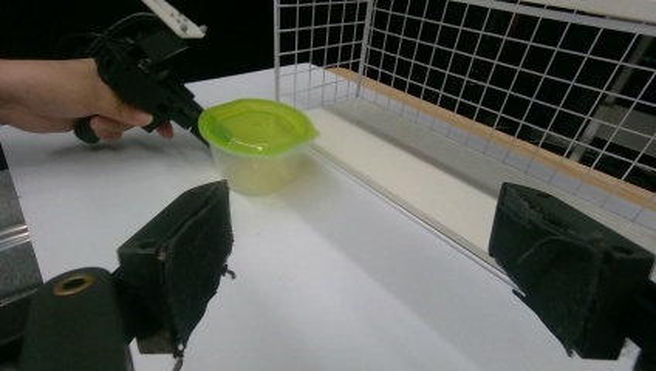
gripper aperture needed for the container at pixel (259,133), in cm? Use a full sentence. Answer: The physical width of the container at pixel (259,133) comes out to 10.2 centimetres.
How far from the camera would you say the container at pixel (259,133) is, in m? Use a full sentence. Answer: The z-distance from the camera to the container at pixel (259,133) is 0.365 metres.
